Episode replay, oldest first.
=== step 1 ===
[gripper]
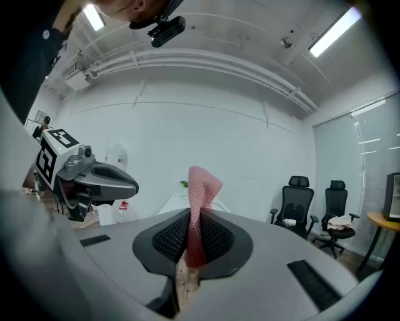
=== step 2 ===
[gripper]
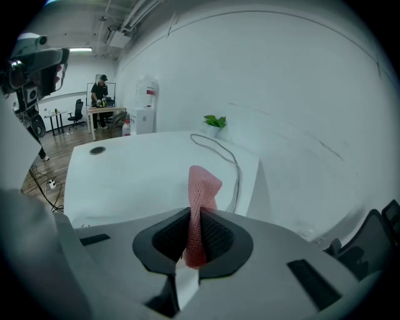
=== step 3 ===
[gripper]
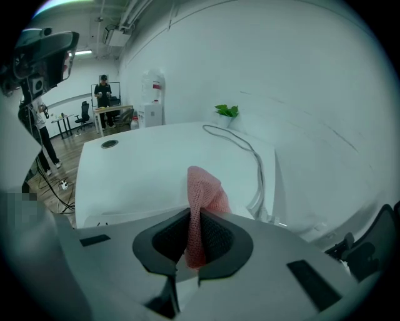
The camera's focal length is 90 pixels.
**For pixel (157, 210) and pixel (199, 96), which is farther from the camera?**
pixel (199, 96)

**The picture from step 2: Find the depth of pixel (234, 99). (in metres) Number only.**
0.65

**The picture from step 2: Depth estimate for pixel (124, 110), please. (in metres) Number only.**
2.01

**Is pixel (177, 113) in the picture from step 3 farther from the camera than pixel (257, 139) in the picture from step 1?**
no

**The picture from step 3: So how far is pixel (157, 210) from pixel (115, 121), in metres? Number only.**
4.43

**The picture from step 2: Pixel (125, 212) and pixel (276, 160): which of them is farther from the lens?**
pixel (276, 160)

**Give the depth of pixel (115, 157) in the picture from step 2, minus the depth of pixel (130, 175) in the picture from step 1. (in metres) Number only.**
-1.04

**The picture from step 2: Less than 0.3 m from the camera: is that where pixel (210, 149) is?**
no

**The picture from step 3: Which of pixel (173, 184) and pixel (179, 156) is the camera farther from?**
pixel (179, 156)

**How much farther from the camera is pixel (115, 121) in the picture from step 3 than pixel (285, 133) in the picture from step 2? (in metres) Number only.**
2.27

